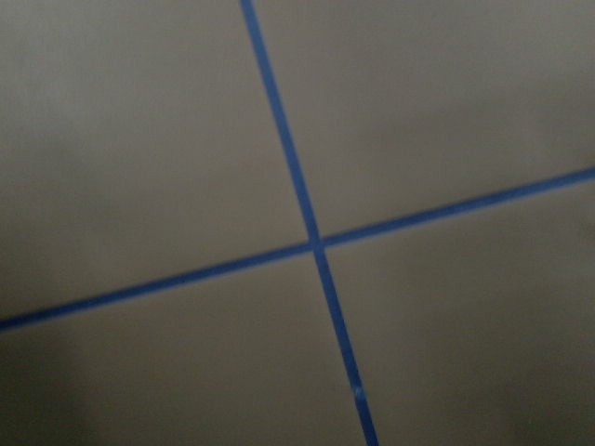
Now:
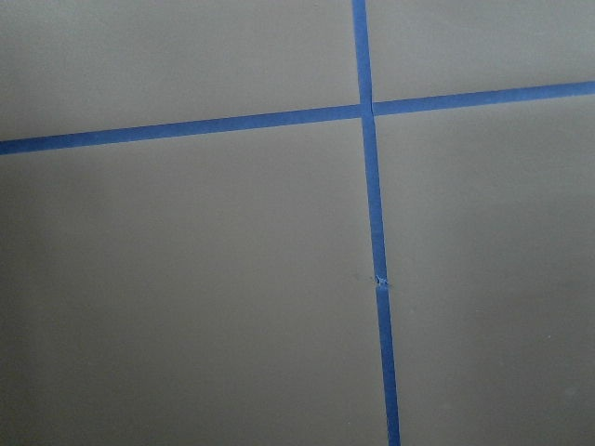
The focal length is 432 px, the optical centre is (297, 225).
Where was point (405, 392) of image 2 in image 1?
out of view
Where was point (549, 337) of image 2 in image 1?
out of view
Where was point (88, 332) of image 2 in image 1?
out of view
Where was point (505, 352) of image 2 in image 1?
out of view
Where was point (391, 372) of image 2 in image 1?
out of view
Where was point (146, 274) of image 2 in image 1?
out of view
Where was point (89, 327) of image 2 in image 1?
out of view
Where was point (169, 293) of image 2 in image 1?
out of view
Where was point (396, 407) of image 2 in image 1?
out of view
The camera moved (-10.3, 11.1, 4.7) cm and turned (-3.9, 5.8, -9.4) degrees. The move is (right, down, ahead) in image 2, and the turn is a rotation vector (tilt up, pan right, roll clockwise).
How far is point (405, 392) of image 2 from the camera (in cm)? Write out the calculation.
In image 1: out of view, so can't triangulate
Depth by eye: about 35.4 cm
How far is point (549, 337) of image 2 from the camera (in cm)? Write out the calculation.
In image 1: out of view, so can't triangulate
Depth by eye: about 35.2 cm
